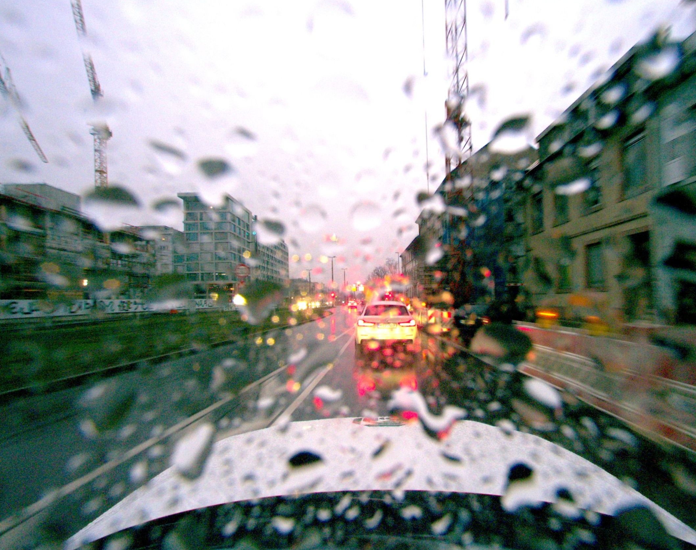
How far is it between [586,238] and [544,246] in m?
3.39

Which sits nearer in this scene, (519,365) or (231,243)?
(519,365)

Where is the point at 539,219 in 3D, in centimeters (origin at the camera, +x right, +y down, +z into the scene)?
(1177, -334, 1882)

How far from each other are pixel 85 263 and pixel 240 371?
5772cm

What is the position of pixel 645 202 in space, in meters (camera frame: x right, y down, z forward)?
(11.04, -2.65, 11.13)

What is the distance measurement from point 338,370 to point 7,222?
5765 cm

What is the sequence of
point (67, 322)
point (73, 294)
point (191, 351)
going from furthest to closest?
point (73, 294) > point (67, 322) > point (191, 351)

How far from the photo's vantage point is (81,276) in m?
55.1

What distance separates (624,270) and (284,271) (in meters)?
13.9

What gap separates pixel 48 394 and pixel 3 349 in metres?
12.4

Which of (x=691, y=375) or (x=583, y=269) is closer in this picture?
(x=691, y=375)

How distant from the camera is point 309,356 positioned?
879 cm

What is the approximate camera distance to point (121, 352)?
980 cm

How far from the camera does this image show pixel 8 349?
14306 mm

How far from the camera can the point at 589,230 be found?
13809mm

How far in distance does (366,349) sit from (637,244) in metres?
12.1

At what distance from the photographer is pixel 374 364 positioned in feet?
26.5

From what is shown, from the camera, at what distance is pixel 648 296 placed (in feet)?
38.3

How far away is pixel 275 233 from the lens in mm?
13696

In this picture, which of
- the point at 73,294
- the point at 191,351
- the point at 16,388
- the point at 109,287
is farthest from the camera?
the point at 109,287

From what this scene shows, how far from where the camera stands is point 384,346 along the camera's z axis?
8.19m

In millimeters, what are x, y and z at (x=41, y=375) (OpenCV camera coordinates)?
(-6113, 2016, 6847)

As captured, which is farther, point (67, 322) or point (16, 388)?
point (67, 322)
